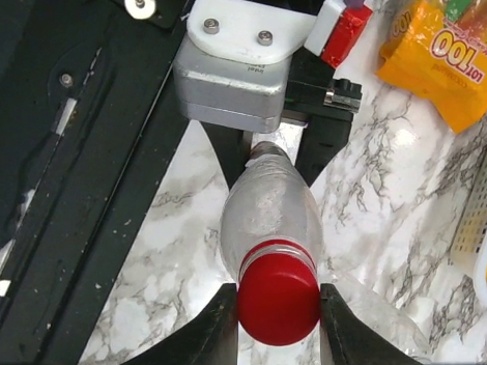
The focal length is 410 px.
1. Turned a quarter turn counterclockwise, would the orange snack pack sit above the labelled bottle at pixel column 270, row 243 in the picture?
yes
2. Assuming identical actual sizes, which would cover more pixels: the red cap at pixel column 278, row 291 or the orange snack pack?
the red cap
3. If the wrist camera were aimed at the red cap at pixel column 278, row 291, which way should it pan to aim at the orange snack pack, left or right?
right
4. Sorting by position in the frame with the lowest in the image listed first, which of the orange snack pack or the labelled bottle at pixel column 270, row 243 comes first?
the labelled bottle
